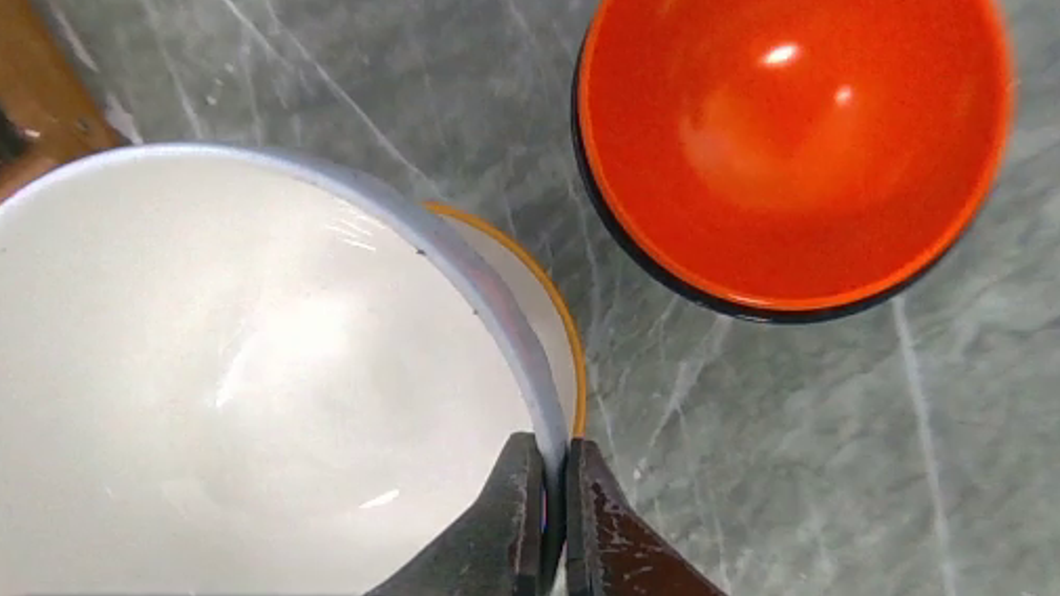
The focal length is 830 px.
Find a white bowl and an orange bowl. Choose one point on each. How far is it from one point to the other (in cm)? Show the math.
White bowl: at (213, 370), depth ≈ 18.5 cm
Orange bowl: at (794, 76), depth ≈ 24.2 cm
Gap across the image ≈ 17.0 cm
Depth gap = 24.2 - 18.5 = 5.7 cm
Straight-line distance = √(gap across the image² + depth gap²) = √(17.0² + 5.7²) = 17.9 cm
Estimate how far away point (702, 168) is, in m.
0.239
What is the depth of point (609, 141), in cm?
22.0
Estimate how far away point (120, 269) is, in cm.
16.0
